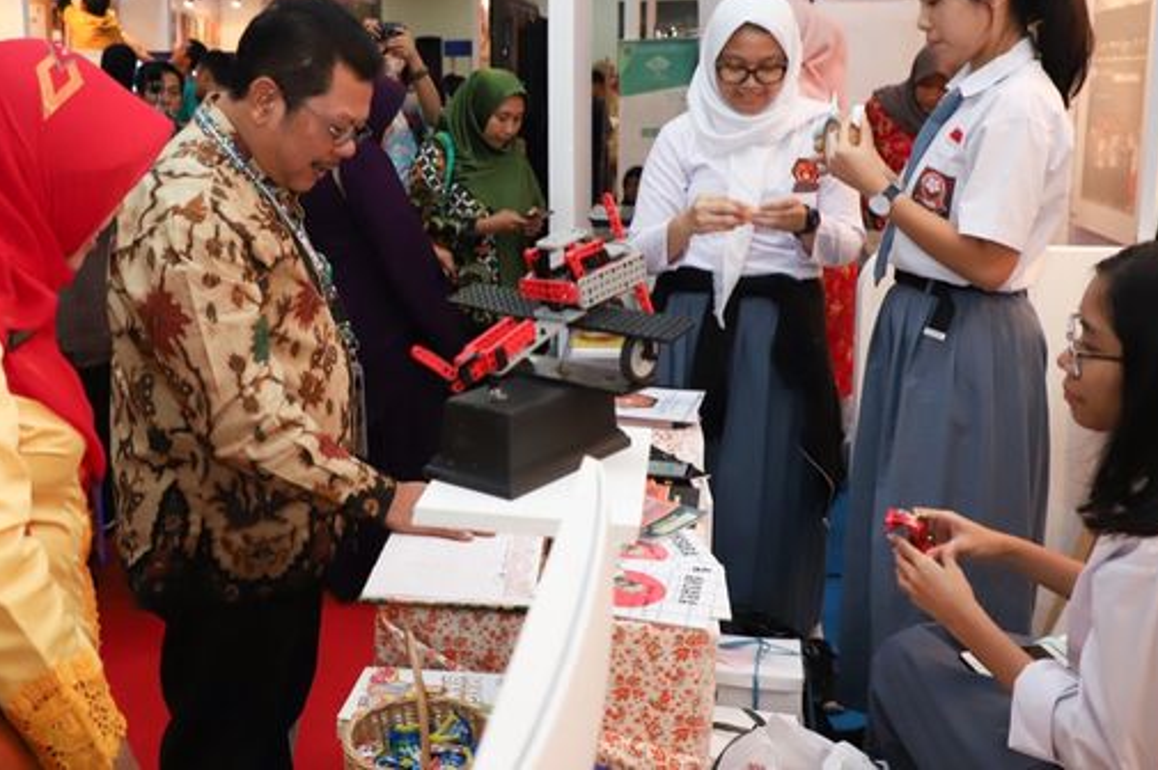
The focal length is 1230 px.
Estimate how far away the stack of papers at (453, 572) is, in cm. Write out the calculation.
Opposite edges: (373, 567), (540, 574)
Physical span ≈ 24.7 cm
Apparent span = sqrt((540 - 373)^2 + (574 - 567)^2) = 167 px
Distance = focal length * physical span / apparent span = 1230 * 24.7 / 167 = 181.9 cm
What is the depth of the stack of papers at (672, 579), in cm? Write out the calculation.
Opposite edges: (614, 579), (725, 579)
Physical span ≈ 14.7 cm
Apparent span = 725 - 614 = 111 px
Distance = focal length * physical span / apparent span = 1230 * 14.7 / 111 = 162.9 cm
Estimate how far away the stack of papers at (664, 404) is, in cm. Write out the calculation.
Opposite edges: (616, 404), (700, 411)
Physical span ≈ 16.0 cm
Apparent span = sqrt((700 - 616)^2 + (411 - 404)^2) = 84 px
Distance = focal length * physical span / apparent span = 1230 * 16.0 / 84 = 234.3 cm
